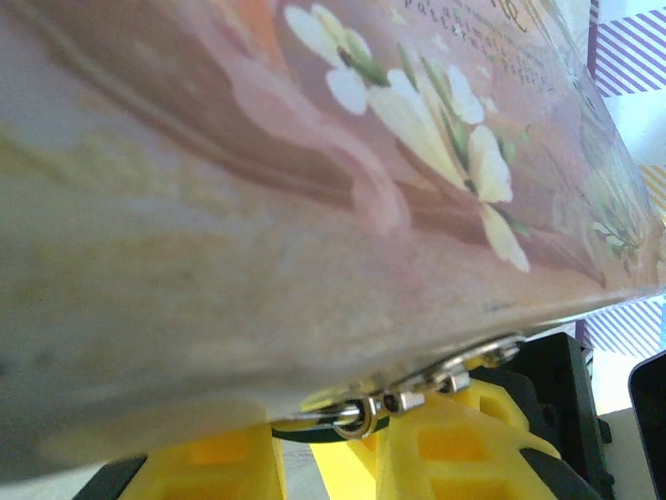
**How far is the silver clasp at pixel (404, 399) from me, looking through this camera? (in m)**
0.08 metres.

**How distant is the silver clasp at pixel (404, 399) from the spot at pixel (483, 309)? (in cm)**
2 centimetres.

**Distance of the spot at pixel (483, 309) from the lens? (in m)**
0.08 metres.

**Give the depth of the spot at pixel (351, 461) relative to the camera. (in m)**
0.11 metres.

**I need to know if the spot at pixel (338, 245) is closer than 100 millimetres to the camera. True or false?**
True.

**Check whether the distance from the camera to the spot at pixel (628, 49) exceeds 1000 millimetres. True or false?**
False.

